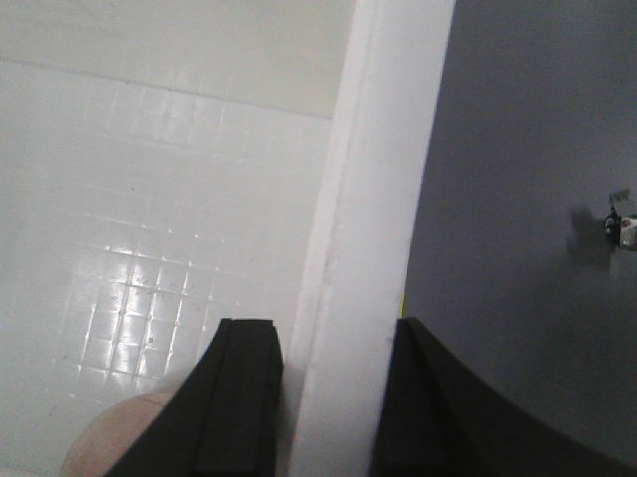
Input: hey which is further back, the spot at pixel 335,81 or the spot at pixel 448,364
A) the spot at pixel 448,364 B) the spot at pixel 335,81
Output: B)
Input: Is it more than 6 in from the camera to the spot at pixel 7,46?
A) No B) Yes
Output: B)
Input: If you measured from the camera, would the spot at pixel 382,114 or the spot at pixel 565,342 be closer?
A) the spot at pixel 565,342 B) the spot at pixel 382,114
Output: B)
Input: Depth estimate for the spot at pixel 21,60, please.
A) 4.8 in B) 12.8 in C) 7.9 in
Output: B)
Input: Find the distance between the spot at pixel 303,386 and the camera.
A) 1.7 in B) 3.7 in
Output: B)
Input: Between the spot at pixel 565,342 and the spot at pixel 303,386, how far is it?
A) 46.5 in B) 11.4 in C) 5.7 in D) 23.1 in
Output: A)
